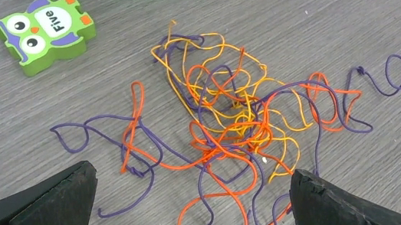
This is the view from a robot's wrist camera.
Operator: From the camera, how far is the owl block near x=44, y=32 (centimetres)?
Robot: Looks like 26.8 centimetres.
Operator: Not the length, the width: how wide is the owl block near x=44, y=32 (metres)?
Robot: It measures about 0.069 metres.
